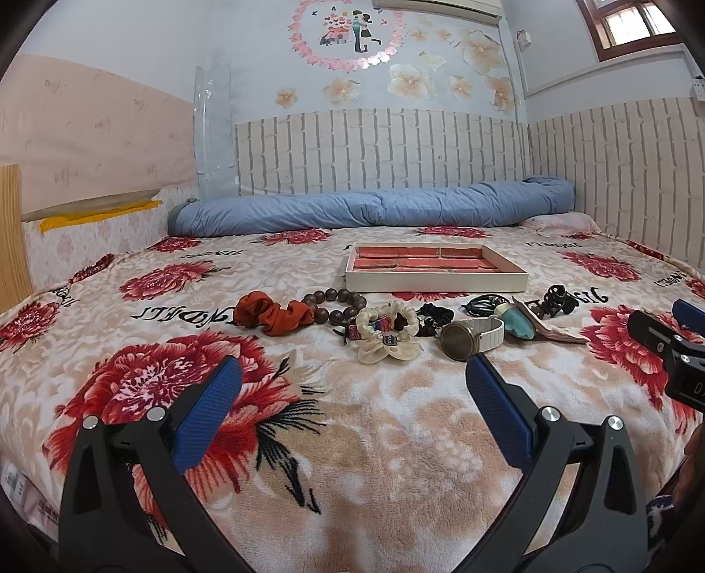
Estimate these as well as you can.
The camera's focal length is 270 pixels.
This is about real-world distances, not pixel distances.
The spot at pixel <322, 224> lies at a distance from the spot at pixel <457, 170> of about 0.91 m.
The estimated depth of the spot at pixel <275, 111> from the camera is 1.31 m.
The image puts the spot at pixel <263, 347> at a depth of 0.29 m.
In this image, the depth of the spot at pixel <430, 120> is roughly 1.33 m.
